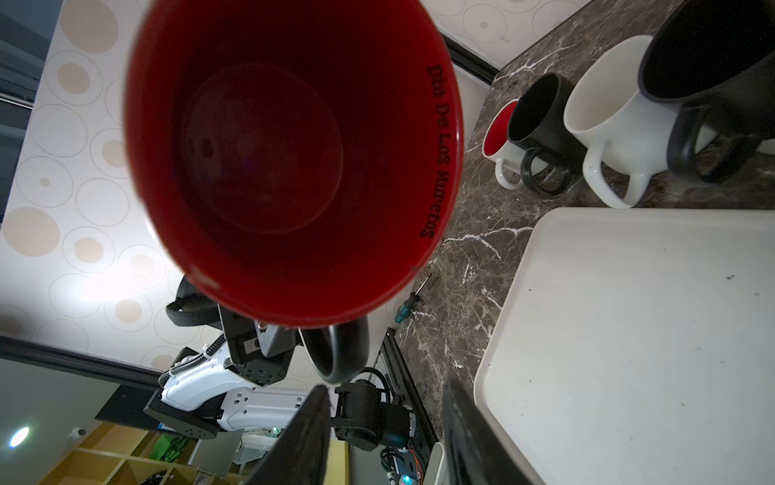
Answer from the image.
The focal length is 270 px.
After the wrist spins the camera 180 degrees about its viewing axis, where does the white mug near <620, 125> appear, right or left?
Left.
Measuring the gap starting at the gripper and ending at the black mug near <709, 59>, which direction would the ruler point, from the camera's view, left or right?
Right.
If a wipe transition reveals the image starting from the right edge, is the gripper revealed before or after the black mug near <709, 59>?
After.
